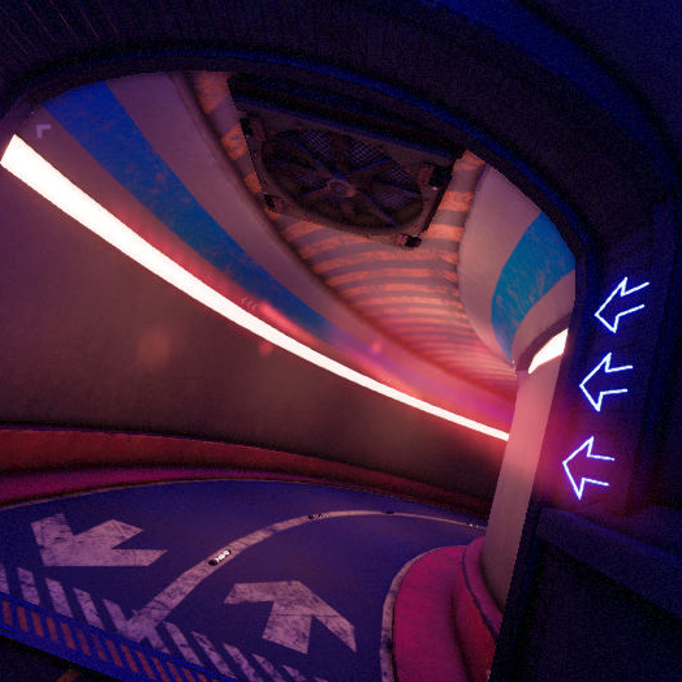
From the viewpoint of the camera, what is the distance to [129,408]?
16799 mm

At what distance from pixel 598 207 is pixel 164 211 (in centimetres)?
1329

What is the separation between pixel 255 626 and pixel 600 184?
10.8 meters

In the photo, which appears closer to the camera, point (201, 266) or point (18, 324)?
point (18, 324)

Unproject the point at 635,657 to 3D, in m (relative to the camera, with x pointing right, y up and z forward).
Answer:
(3.08, -3.32, 4.40)

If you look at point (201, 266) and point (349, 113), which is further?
point (201, 266)

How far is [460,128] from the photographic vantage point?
8830 millimetres

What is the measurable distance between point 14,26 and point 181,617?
11.9m

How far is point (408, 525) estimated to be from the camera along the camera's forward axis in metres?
24.0

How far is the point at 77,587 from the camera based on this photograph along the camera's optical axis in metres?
7.61

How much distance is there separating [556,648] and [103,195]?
15073mm

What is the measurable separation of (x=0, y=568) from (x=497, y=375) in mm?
33877

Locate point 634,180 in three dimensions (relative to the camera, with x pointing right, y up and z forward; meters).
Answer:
(4.83, 2.65, 7.07)

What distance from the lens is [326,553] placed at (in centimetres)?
1423

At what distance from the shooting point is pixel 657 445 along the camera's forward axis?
5.59m

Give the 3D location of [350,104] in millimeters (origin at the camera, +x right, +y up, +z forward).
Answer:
(213, 5599, 9986)

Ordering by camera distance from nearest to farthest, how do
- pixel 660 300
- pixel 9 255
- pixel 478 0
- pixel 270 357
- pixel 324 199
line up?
1. pixel 660 300
2. pixel 478 0
3. pixel 9 255
4. pixel 324 199
5. pixel 270 357

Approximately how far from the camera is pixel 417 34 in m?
7.74

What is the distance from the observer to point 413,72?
8.52 meters

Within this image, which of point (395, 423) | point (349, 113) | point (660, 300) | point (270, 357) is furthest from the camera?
point (395, 423)

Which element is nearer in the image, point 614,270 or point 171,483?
point 614,270

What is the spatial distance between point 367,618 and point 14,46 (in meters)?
15.0

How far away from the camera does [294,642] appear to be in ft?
27.0
